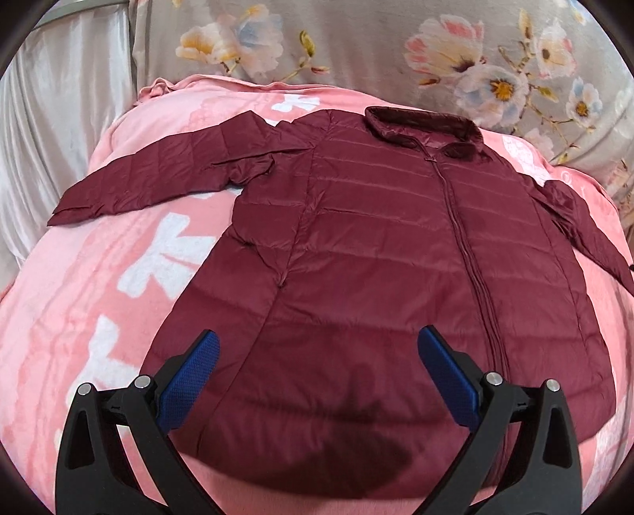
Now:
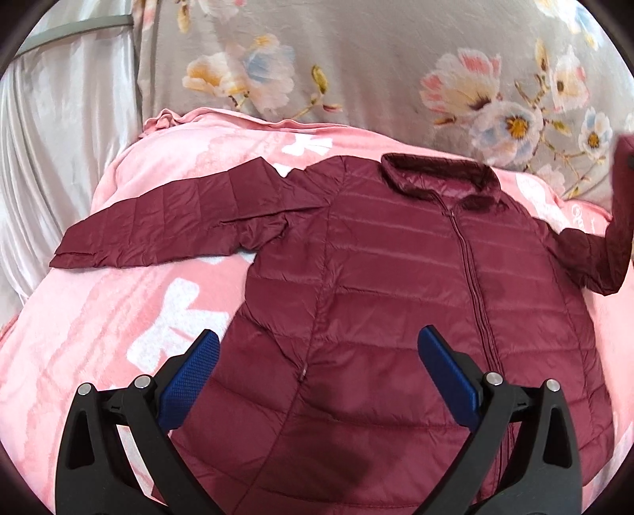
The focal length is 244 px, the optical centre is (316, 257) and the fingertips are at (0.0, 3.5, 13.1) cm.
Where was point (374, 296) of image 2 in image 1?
[354, 216]
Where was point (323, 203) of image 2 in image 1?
[308, 146]
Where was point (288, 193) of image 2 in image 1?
[275, 138]
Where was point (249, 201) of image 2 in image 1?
[239, 147]
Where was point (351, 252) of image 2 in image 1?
[333, 182]
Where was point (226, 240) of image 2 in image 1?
[217, 178]
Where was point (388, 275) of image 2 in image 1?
[368, 200]
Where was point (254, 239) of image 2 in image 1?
[243, 175]
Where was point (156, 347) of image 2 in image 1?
[145, 272]
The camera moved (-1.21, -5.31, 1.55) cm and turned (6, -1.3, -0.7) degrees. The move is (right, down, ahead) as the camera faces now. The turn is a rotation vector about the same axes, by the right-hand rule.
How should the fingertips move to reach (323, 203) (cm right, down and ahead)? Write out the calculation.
Match in image 1: (308, 146)
Lens distortion: too large to triangulate
Depth by eye ≈ 33.3 cm
Right of the camera = (x - centre x) * depth / focal length = (323 - 316) * 33.3 / 244 = 1.0 cm
Down from the camera = (y - centre y) * depth / focal length = (203 - 257) * 33.3 / 244 = -7.4 cm
From the fingertips = (right, down, depth) - fingertips = (1.0, -7.4, 33.3) - (0.0, 3.5, 13.1) = (1.0, -10.9, 20.2) cm
Between the fingers? no
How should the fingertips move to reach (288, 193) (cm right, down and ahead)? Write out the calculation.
Match in image 1: (275, 138)
Lens distortion: too large to triangulate
Depth by eye ≈ 32.9 cm
Right of the camera ≈ -4.0 cm
Down from the camera ≈ -8.8 cm
From the fingertips = (right, down, depth) - fingertips = (-4.0, -8.8, 32.9) - (0.0, 3.5, 13.1) = (-4.0, -12.3, 19.8) cm
Between the fingers? no
